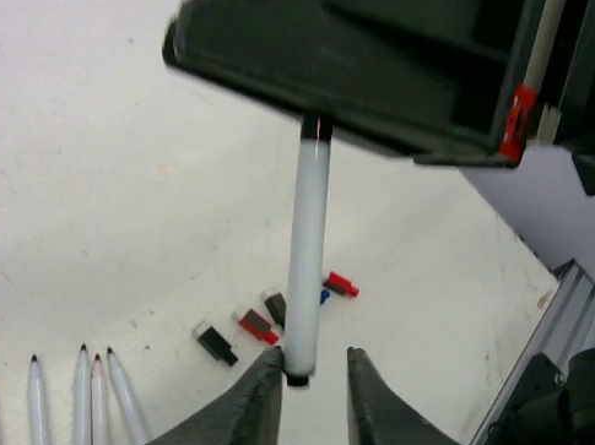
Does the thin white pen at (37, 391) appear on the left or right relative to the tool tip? Left.
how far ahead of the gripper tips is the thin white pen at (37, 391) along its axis Approx. 0.063 m.
